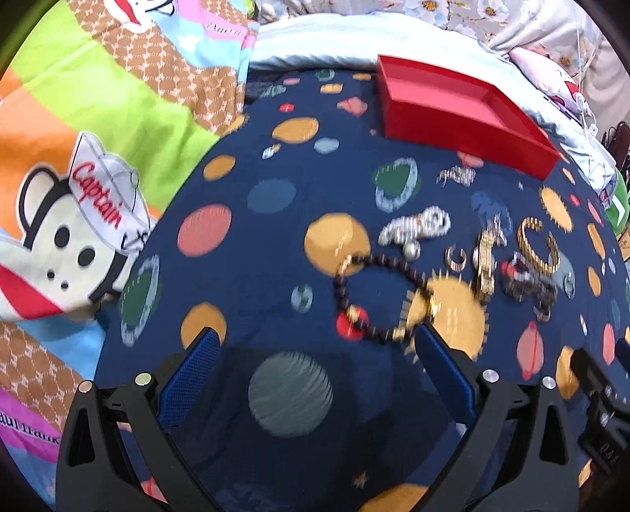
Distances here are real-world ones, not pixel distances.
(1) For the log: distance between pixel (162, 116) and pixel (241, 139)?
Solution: 0.128 m.
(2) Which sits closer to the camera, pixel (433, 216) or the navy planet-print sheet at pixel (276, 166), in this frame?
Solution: Pixel (433, 216).
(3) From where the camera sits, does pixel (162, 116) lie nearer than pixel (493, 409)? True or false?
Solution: False.
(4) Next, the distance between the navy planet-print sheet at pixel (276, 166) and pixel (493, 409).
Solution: 0.230 m.
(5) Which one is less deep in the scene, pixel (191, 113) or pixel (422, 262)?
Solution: Pixel (422, 262).
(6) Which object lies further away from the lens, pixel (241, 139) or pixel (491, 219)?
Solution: Pixel (241, 139).
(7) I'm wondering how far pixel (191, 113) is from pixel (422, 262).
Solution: 0.352 m.
